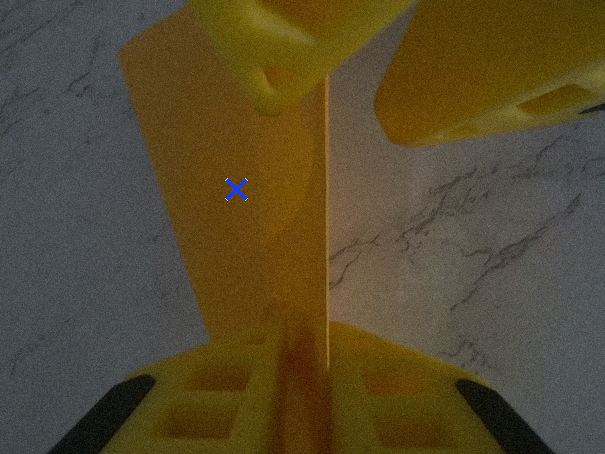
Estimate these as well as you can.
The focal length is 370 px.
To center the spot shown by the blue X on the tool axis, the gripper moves one inch left and one inch up.
